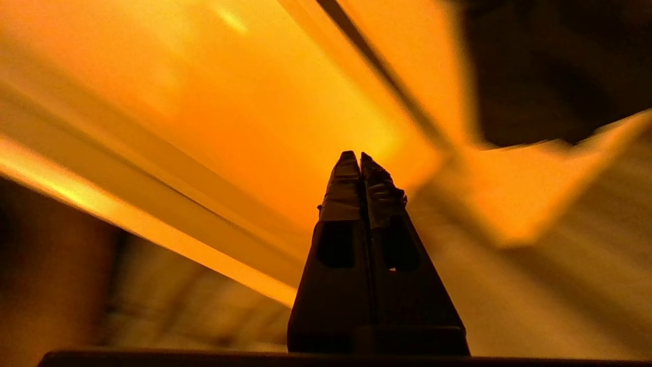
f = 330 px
From the camera, how far is pixel [116, 16]? Answer in a sentence.
It's about 27.1 cm away.

What distance is there between pixel [217, 52] and pixel [98, 158]? Tell me briefly.
Roughly 14.3 cm in a straight line.

I want to know how far pixel [87, 30] is from the camera. Tell me briefly.
Approximately 26.9 cm.

How far does pixel [327, 128] sit from pixel [116, 16]? Answer in a sentence.
I'd say 22.3 cm.

How long would a straight line from pixel [87, 30] to pixel [262, 130] be? Tell me briefly.
Estimated: 17.1 cm.

please estimate depth for pixel [262, 130]
Answer in a sentence.
That's 36.0 cm.

For this image, determine the depth of pixel [217, 52]. Tell me briefly.
Approximately 31.4 cm.

Pixel [211, 133] nearer to the lens than pixel [98, 158]?
nope

